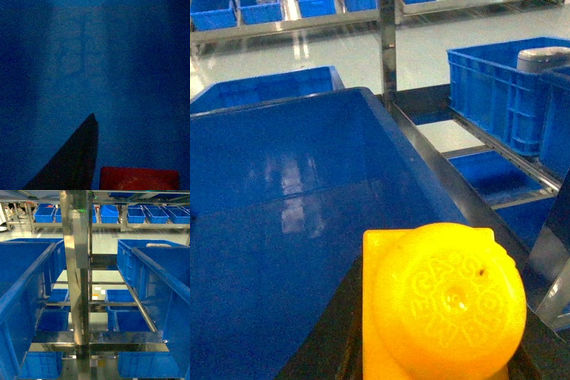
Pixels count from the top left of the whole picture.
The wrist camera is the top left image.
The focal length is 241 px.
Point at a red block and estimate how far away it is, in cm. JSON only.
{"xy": [138, 186], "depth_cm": 7.8}
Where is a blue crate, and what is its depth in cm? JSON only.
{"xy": [106, 7], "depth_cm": 35.9}
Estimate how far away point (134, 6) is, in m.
0.36
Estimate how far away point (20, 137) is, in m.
0.24
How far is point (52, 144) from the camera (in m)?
0.23
